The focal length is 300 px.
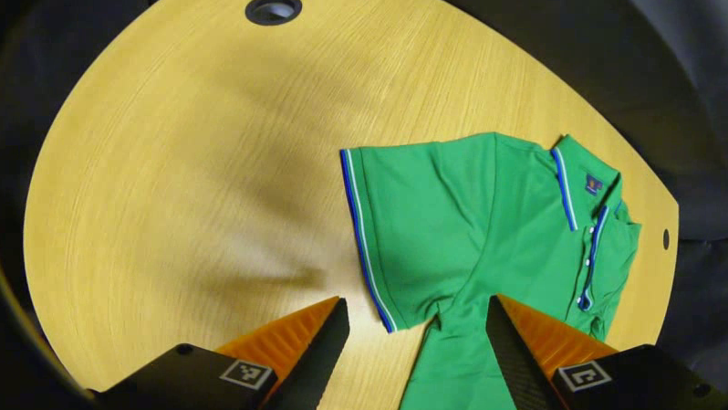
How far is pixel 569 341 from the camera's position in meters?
0.081

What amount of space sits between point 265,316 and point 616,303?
17.77 inches

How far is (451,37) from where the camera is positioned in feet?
0.841

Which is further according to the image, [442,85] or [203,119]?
[442,85]

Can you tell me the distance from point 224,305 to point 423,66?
0.934ft

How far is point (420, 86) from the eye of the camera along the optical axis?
0.790 feet

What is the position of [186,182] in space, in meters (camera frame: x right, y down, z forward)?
(-0.132, -0.016, 0.186)

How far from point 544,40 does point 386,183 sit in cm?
28.5

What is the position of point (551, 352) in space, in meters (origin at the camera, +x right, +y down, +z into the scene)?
(0.064, 0.064, 0.078)

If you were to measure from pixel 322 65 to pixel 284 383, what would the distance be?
244mm

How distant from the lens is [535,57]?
287 mm

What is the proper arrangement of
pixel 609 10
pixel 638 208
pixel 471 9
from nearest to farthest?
1. pixel 609 10
2. pixel 471 9
3. pixel 638 208

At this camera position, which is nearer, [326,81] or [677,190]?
[326,81]

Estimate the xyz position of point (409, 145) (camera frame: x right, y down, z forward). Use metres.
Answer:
(0.036, -0.054, 0.229)

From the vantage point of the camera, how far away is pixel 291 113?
210 mm

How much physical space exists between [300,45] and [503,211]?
24.9 centimetres

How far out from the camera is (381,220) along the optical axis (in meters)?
0.213

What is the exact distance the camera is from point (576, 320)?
24.6cm

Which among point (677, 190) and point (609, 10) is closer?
point (609, 10)

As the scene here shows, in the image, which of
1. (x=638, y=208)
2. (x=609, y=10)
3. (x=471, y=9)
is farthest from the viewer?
(x=638, y=208)

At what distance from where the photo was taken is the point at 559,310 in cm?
24.0

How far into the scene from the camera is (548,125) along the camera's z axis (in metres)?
0.279

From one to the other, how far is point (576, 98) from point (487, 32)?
0.171 metres
